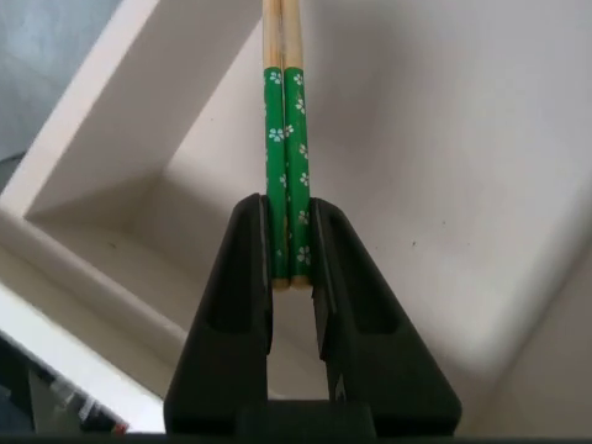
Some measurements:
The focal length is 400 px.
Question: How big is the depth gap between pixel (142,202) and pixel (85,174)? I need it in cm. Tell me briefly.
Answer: My estimate is 9.7 cm.

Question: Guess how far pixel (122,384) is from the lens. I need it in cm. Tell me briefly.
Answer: 15.9 cm, roughly.

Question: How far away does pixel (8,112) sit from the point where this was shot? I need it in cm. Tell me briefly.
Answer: I'd estimate 73.2 cm.

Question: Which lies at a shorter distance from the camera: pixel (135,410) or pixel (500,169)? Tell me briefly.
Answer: Looks like pixel (135,410).

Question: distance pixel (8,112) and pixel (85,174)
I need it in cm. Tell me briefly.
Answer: Around 67.7 cm.

